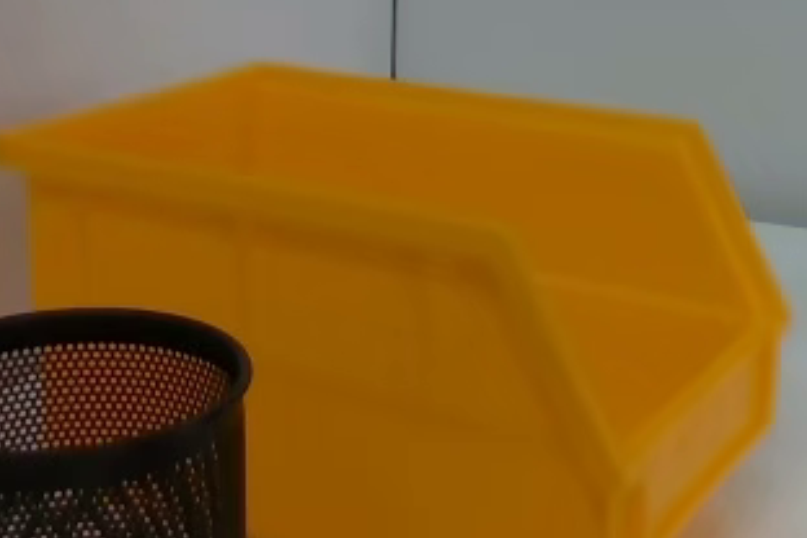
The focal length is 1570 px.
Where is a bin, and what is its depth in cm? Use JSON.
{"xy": [505, 309], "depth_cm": 40.8}
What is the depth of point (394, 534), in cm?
44.8
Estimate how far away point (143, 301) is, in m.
0.475
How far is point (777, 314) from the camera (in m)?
0.510
